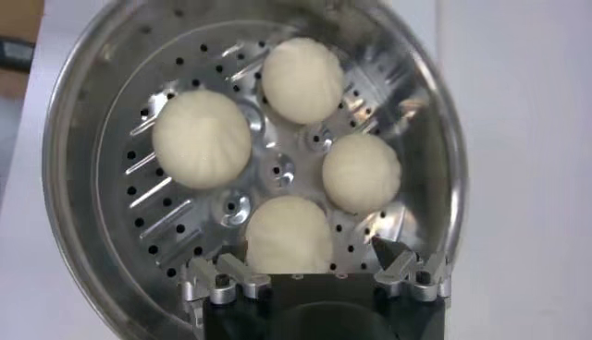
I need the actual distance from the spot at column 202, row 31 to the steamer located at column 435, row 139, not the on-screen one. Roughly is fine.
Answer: That's roughly 22 cm.
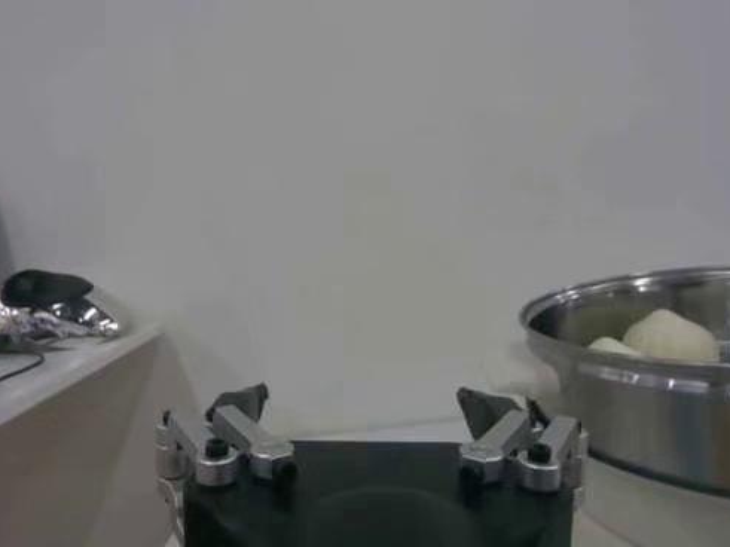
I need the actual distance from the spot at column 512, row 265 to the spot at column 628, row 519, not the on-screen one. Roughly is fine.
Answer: That's roughly 41 cm.
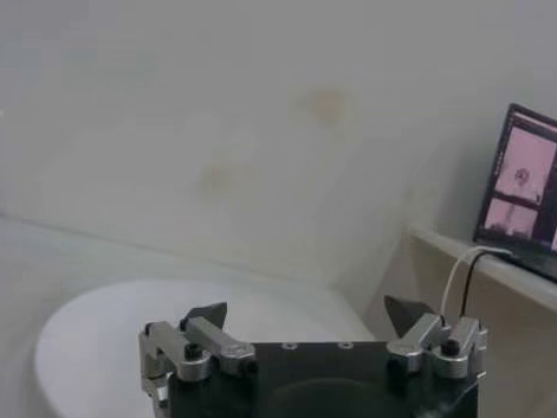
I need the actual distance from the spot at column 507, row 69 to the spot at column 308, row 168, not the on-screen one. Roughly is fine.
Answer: That's roughly 44 cm.
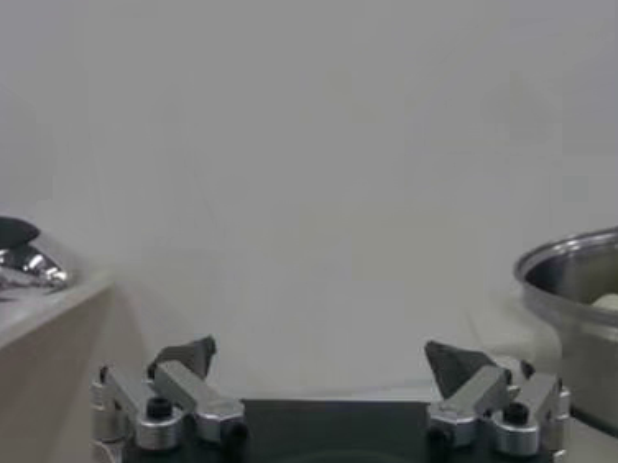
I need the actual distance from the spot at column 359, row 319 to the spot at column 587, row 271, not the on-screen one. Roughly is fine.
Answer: That's roughly 31 cm.
